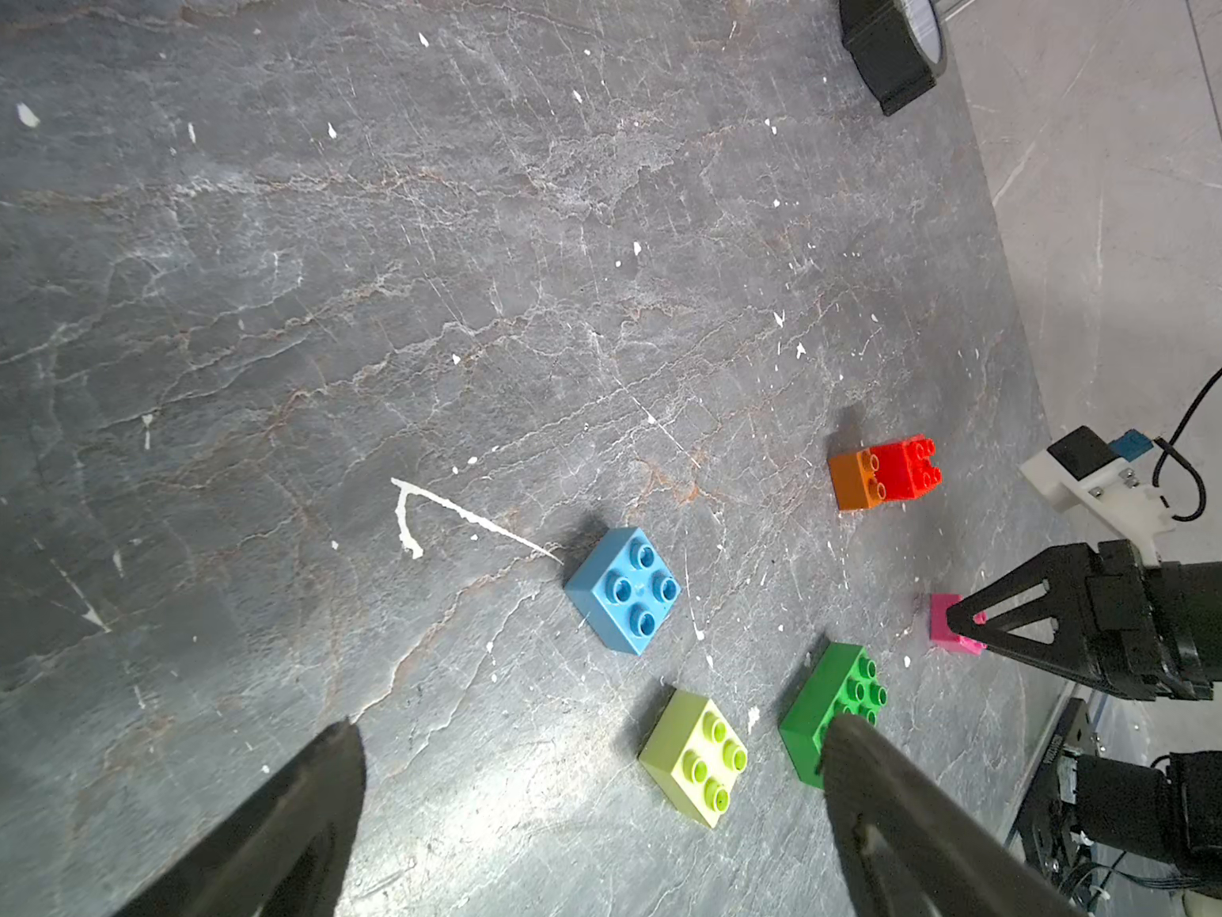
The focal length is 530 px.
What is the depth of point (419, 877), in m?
0.16
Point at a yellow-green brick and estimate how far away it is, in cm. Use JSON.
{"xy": [694, 757], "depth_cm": 20.0}
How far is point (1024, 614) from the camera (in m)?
0.34
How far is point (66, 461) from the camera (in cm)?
12.6
